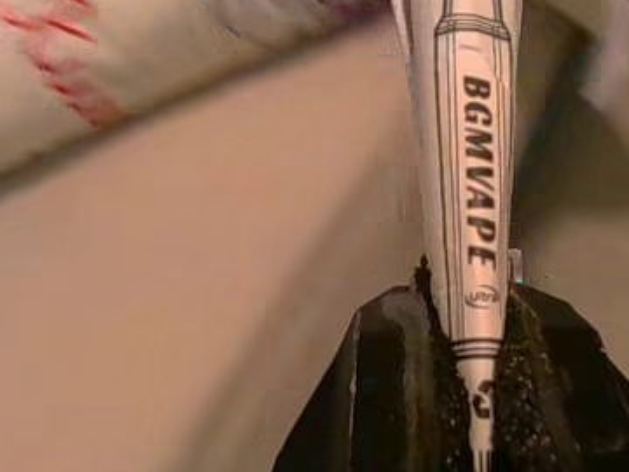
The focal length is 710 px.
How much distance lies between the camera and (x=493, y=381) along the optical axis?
0.074 metres

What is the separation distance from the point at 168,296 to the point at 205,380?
56 mm

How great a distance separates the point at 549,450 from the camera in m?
0.061

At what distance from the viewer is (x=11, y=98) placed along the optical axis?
0.415 m

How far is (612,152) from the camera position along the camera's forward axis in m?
0.879

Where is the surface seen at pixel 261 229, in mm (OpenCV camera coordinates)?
(-31, -4, 436)

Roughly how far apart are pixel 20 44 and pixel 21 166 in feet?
0.253

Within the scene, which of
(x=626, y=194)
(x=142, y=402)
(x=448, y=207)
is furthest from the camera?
(x=626, y=194)

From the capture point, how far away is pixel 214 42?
1.414ft

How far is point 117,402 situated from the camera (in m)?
0.398

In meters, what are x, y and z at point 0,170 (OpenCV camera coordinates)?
(-0.186, -0.039, 0.439)

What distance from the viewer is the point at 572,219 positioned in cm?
85.0

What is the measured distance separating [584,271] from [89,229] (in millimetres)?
600

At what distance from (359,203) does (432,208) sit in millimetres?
359

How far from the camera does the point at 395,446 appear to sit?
0.062 metres

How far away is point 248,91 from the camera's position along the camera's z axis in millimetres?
477

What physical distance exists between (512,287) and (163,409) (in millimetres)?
340

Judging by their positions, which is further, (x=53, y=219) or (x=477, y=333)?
(x=53, y=219)

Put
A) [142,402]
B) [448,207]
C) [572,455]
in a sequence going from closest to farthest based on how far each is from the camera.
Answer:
1. [572,455]
2. [448,207]
3. [142,402]

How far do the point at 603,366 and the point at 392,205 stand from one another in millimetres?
391

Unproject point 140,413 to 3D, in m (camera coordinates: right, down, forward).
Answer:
(-0.094, 0.097, 0.395)

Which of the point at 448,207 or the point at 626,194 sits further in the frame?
the point at 626,194

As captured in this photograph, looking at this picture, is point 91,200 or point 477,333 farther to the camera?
point 91,200
